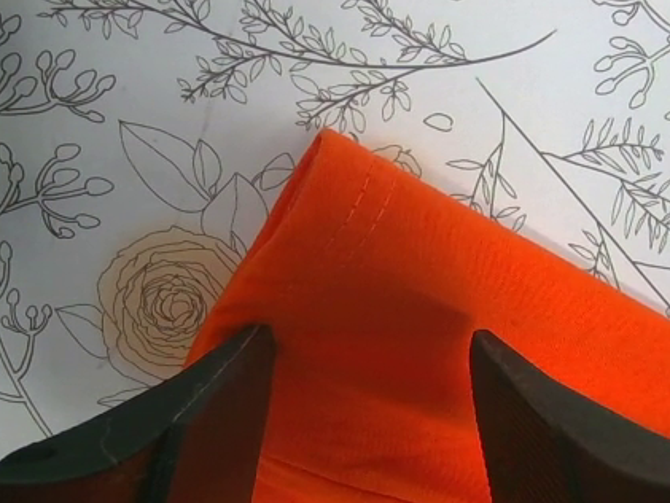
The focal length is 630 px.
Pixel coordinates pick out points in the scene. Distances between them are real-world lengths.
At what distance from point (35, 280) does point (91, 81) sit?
47 mm

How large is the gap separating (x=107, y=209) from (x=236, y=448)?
63 millimetres

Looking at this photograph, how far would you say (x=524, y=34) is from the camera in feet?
0.475

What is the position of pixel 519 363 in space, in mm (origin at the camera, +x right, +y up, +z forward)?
(35, -21, 115)

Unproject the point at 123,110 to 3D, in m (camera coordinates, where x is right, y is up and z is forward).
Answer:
(-0.046, 0.031, 0.140)

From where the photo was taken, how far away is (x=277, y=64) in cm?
14.1

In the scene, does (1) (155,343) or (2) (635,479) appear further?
(1) (155,343)

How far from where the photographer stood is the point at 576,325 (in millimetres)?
154

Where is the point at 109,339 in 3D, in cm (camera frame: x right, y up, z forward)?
(-5.4, -2.1, 15.1)

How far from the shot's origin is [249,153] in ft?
0.475

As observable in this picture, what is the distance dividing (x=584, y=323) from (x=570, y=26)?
7.3 cm

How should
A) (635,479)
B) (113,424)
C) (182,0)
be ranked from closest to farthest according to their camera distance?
(635,479), (113,424), (182,0)

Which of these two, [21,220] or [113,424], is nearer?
[113,424]

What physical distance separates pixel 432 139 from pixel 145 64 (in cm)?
6.6

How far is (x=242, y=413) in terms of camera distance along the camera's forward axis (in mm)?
122

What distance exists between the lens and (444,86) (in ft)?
0.478

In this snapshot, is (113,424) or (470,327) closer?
(113,424)

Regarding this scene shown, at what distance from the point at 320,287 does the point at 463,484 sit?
0.068 m

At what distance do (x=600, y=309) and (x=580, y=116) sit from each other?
4.8 cm

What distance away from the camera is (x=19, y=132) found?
139mm

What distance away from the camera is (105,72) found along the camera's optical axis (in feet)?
0.454

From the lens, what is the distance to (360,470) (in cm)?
16.0

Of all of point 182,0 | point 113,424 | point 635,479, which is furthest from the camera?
point 182,0
